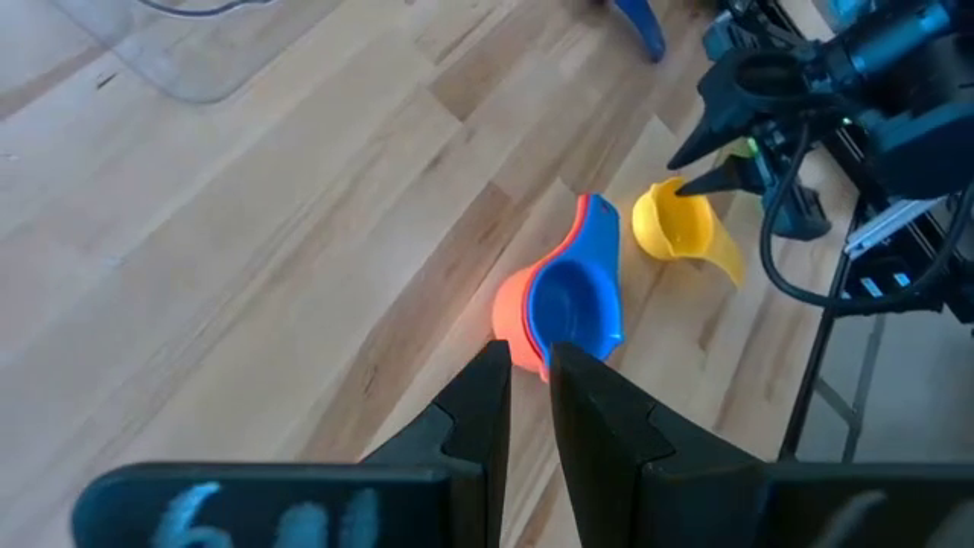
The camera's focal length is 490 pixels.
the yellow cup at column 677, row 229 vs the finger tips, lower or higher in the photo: higher
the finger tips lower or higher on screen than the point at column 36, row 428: higher
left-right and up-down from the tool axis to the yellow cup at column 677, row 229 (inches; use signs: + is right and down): (+6.4, +2.2)
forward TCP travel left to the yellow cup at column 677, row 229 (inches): 13.6
